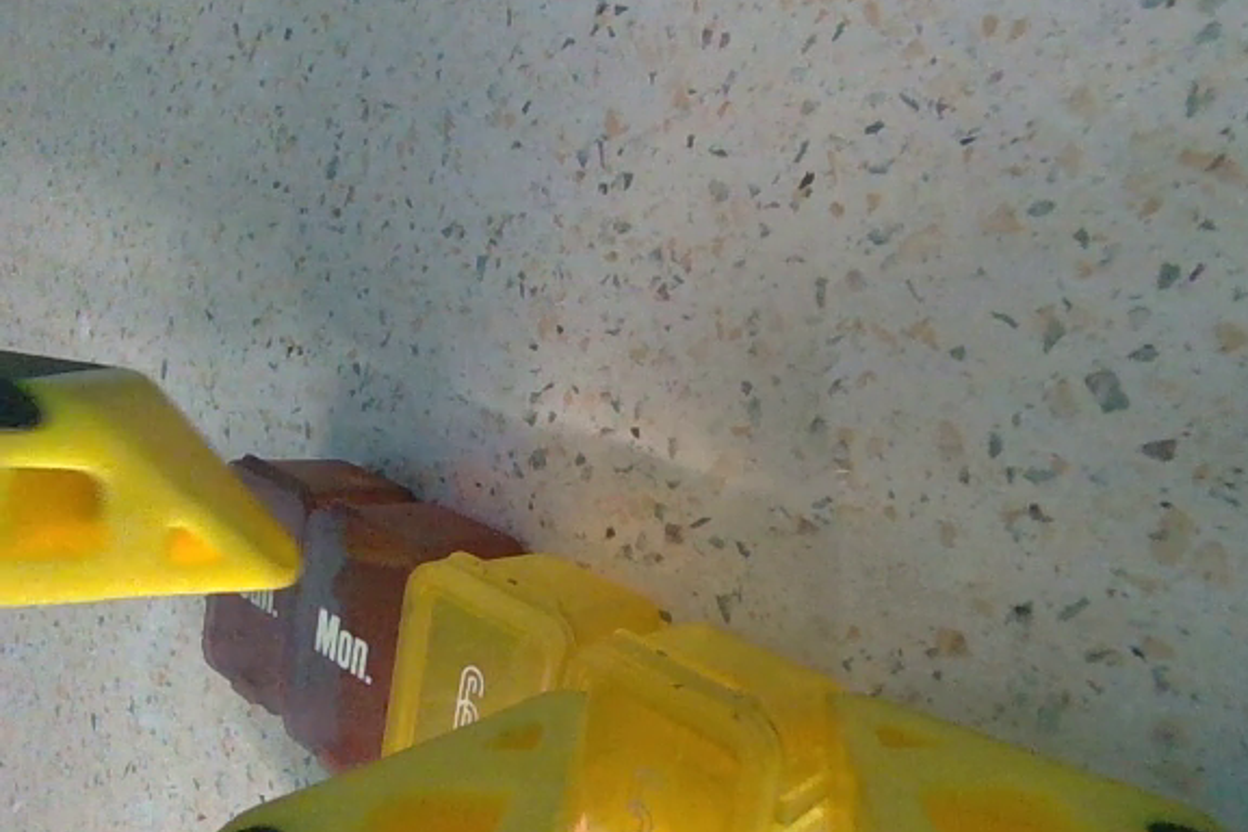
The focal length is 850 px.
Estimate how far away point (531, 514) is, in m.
0.136
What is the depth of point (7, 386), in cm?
9.6
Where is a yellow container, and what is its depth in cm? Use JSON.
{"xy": [492, 629], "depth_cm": 10.4}
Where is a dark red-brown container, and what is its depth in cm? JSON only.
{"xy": [362, 553], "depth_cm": 12.1}
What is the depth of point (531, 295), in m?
0.138
